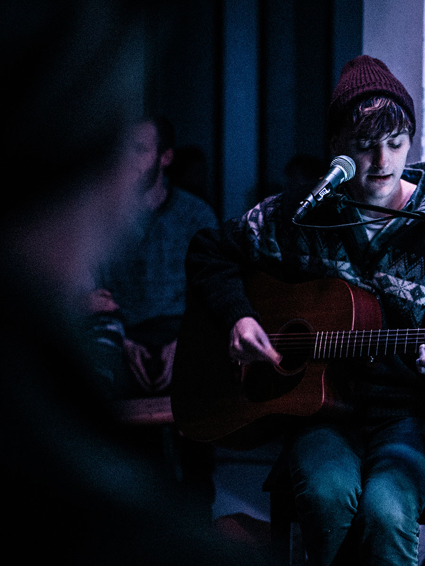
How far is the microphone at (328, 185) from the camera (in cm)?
406.4
